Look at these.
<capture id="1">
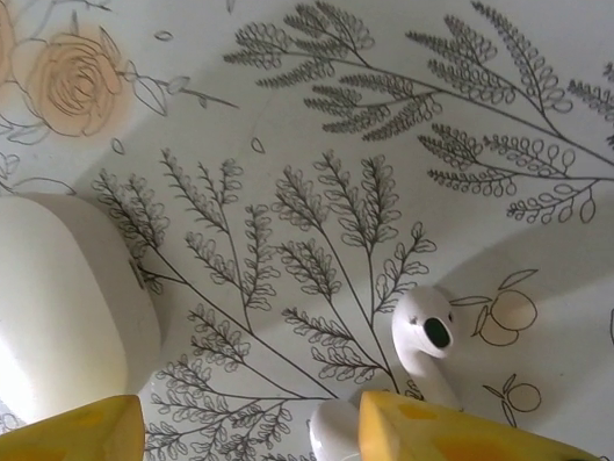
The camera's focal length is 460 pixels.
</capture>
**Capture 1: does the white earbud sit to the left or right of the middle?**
right

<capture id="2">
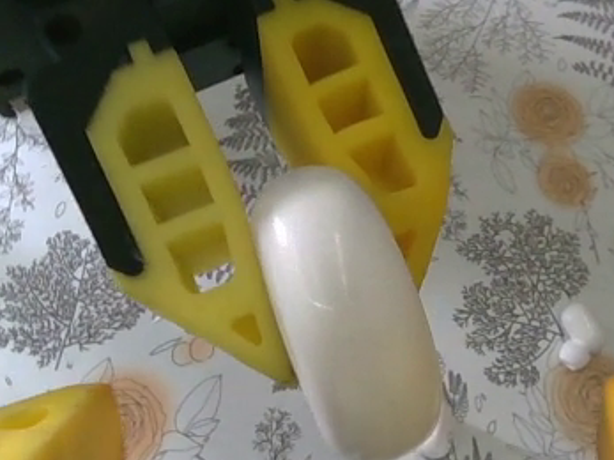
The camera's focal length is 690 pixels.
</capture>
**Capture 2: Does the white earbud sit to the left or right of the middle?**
right

